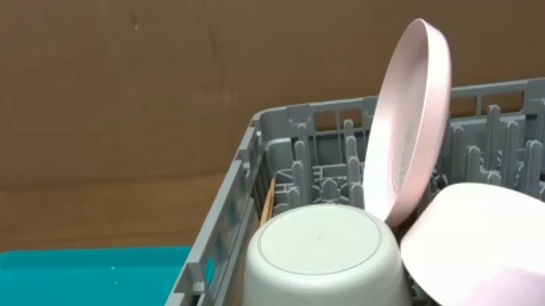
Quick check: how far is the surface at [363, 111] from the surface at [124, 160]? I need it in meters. Somewhere around 0.366 meters.
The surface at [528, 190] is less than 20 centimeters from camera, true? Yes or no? no
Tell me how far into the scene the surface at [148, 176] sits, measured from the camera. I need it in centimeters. The surface at [148, 176] sits about 66.8 centimeters away.
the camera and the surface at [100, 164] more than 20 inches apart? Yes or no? yes
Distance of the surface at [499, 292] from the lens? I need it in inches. Its depth is about 9.3 inches.
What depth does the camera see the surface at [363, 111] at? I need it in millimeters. It's about 540 millimeters away.
